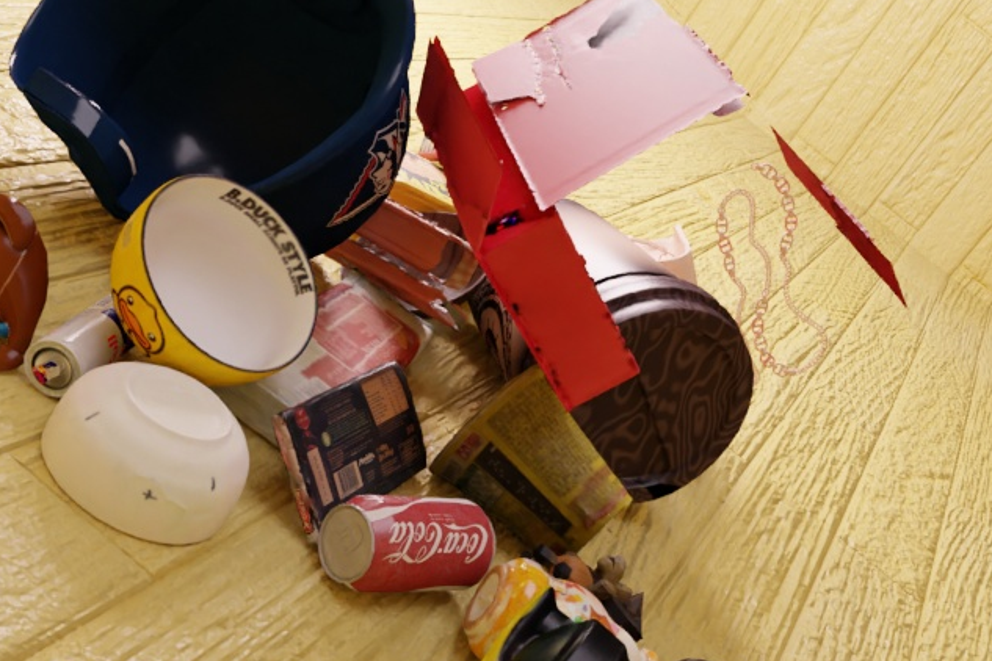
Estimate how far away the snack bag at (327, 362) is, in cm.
94.7
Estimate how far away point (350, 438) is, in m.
0.85
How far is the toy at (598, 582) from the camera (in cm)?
86.7
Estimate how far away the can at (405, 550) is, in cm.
80.6
